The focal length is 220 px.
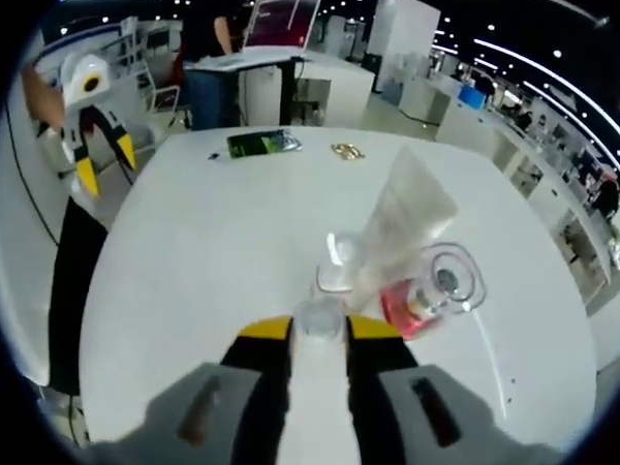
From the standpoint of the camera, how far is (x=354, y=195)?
369 millimetres

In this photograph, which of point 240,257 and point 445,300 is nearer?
point 445,300

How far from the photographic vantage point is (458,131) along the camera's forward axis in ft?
6.586

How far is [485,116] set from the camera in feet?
5.699

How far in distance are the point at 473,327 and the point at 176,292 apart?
403mm

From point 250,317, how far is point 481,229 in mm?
459

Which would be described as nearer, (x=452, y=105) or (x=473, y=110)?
(x=473, y=110)

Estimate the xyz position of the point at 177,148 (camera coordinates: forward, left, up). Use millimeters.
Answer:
(423, 324, 197)

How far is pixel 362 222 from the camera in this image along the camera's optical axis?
0.329 meters

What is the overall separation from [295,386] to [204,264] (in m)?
0.183

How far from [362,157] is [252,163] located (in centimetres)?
24.2

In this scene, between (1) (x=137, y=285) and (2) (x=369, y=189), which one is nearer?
(1) (x=137, y=285)

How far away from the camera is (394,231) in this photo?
124 millimetres

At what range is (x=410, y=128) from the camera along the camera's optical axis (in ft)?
8.787

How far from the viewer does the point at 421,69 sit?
255.7 cm

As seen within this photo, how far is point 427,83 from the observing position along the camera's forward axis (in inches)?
96.05

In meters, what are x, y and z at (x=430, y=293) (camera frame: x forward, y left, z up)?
(0.094, -0.060, -0.032)
